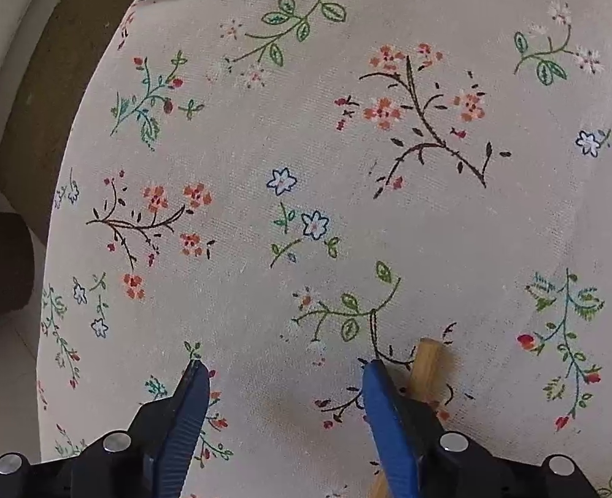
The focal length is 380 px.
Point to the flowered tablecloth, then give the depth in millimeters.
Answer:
(412, 134), 111 millimeters

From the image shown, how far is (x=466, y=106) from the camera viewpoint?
105 millimetres

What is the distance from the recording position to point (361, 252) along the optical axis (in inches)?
4.58

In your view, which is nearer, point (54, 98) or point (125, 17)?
point (125, 17)

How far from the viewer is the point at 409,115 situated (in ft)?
0.364

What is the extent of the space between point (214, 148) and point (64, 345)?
4.70 inches

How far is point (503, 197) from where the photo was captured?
10.3 centimetres

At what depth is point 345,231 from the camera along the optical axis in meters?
0.117

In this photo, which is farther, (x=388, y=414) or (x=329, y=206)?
(x=329, y=206)

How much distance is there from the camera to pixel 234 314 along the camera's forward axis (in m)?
0.128

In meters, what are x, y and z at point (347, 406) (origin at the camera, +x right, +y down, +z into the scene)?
(0.014, 0.053, 0.119)

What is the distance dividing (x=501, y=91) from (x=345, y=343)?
9.6 cm

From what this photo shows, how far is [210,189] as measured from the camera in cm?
12.7

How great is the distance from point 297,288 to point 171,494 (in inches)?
2.88

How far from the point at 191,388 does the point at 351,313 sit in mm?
54

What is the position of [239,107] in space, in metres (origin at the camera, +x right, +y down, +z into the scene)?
(-0.022, -0.049, 0.123)

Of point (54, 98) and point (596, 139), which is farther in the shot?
point (54, 98)

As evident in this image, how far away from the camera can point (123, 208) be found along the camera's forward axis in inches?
5.34
